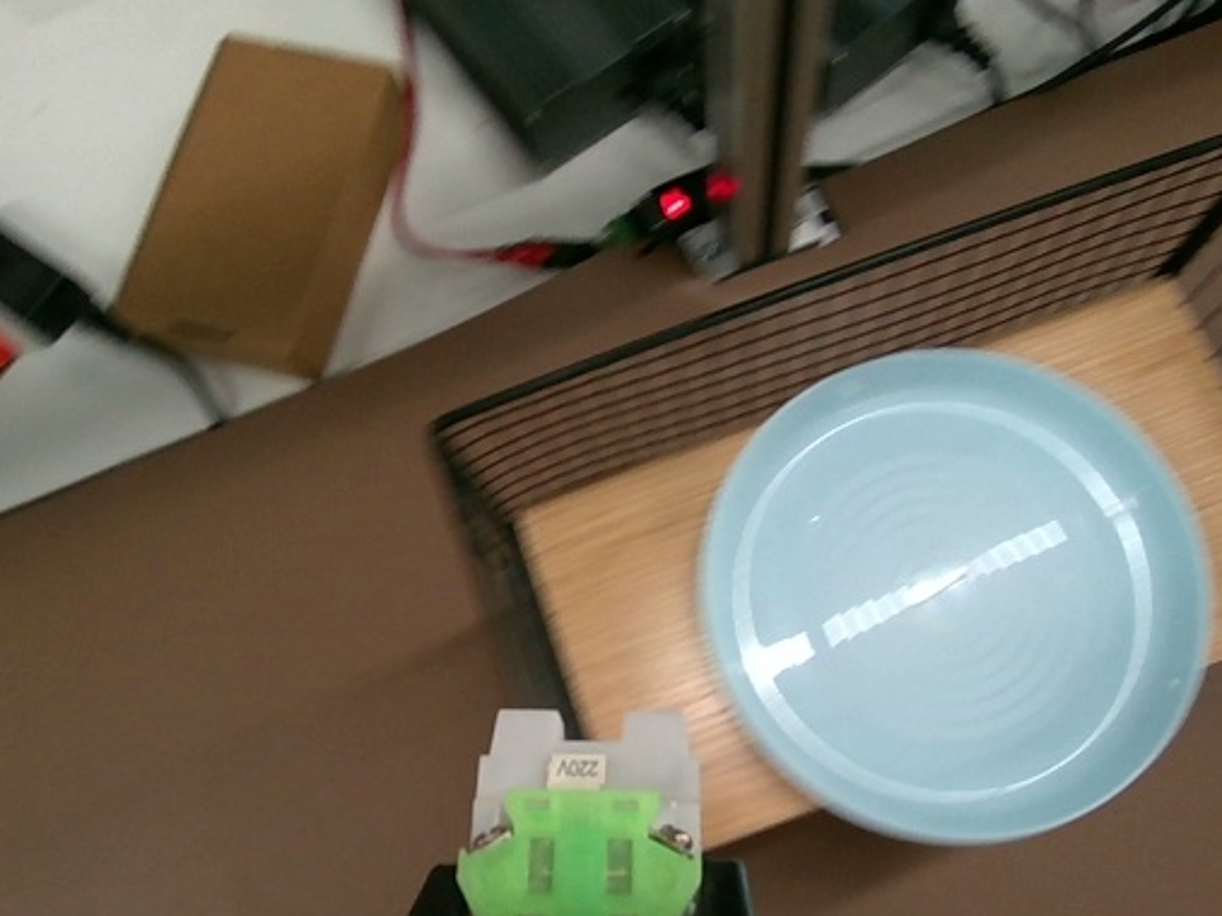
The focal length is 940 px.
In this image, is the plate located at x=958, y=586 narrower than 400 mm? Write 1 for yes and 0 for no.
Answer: 1
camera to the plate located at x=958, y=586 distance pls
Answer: 360 mm
